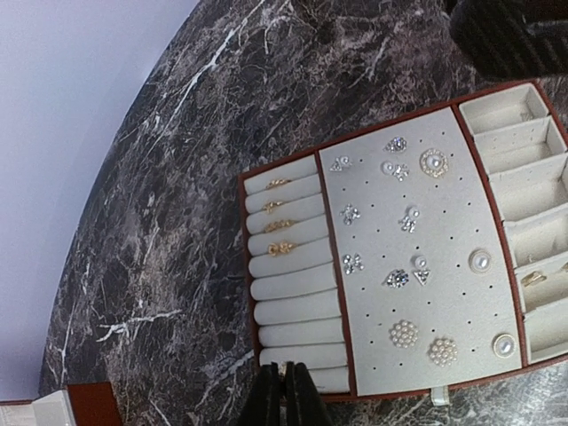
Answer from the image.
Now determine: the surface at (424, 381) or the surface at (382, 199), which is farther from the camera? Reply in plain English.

The surface at (382, 199), it's more distant.

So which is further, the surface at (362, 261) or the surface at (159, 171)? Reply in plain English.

The farther one is the surface at (159, 171).

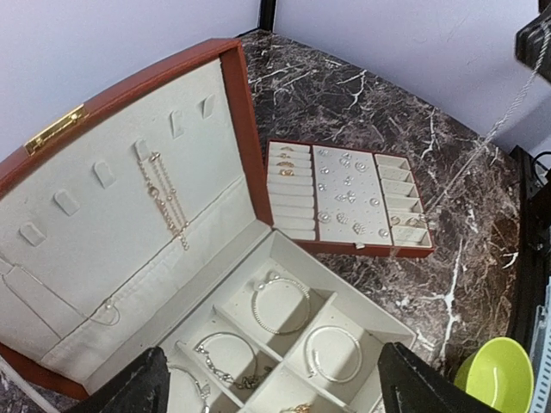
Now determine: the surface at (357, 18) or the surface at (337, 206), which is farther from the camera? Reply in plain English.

The surface at (357, 18), it's more distant.

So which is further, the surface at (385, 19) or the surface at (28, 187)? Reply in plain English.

The farther one is the surface at (385, 19).

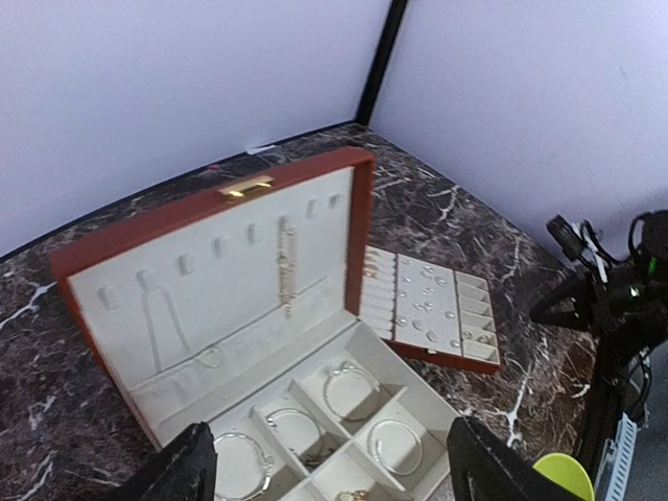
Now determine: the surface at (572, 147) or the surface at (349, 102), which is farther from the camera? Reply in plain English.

The surface at (349, 102), it's more distant.

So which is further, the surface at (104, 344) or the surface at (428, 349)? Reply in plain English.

The farther one is the surface at (428, 349).

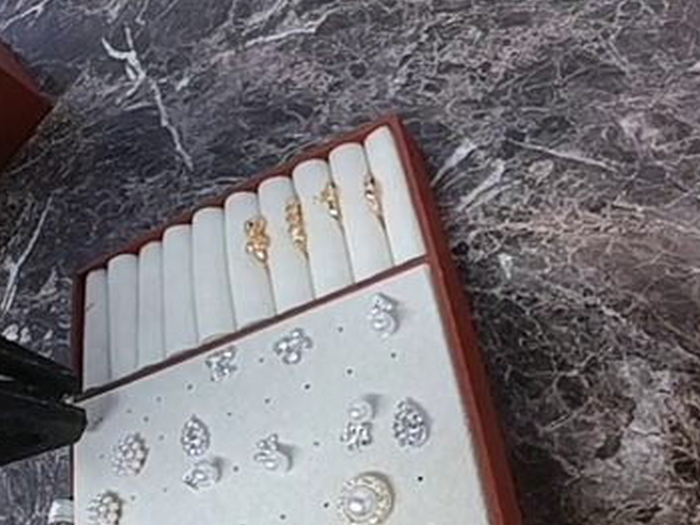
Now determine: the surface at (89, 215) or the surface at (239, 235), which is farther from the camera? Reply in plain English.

The surface at (89, 215), it's more distant.

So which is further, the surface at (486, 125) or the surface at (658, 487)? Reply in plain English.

The farther one is the surface at (486, 125).

